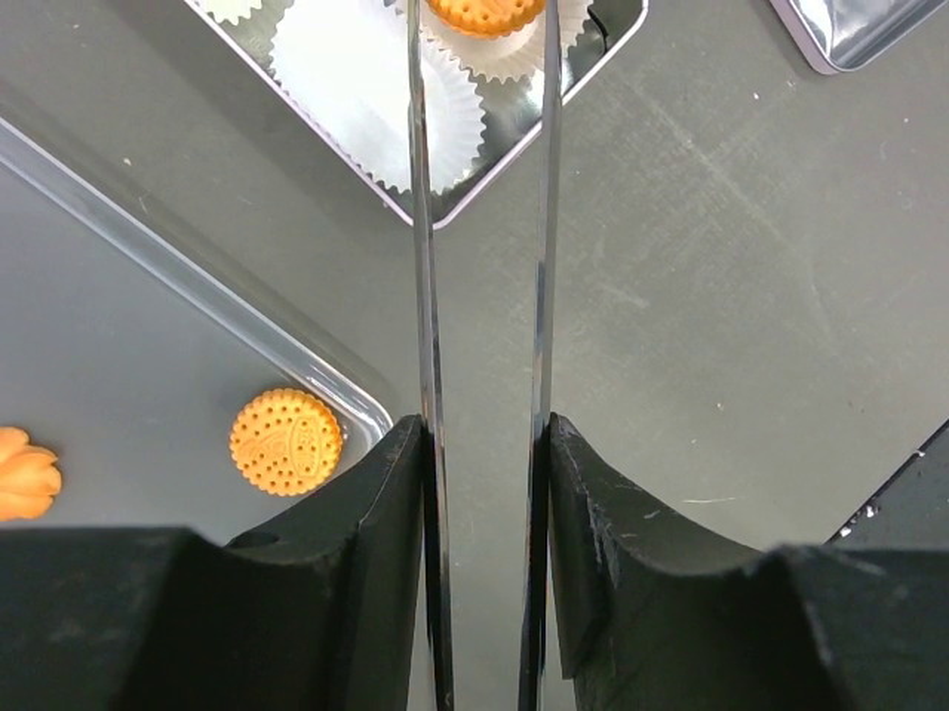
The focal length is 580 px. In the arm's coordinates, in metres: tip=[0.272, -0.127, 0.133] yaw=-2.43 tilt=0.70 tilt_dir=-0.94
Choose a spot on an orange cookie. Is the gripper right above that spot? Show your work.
Orange cookie: at (285, 436)
Going straight down, the gripper lands at: (471, 353)
Gap right in the picture ≈ -0.083 m
Gap up in the picture ≈ -0.033 m
Picture right, in the arm's axes = (cos(yaw), sin(yaw)) = (cos(-2.43), sin(-2.43)) = (-0.757, -0.653)
Picture up, in the arm's axes = (-sin(yaw), cos(yaw)) = (0.653, -0.757)
Move = gap right × picture right + gap up × picture up = -0.083 × (-0.757, -0.653) + (-0.033) × (0.653, -0.757) = (0.041, 0.079) m
New position = tip + move = (0.272, -0.127) + (0.041, 0.079) = (0.313, -0.048) m
Length of the move = √(0.041² + 0.079²) = 0.089 m
Lined up (within 0.02 m)? 0.089 ≥ 0.02, so no
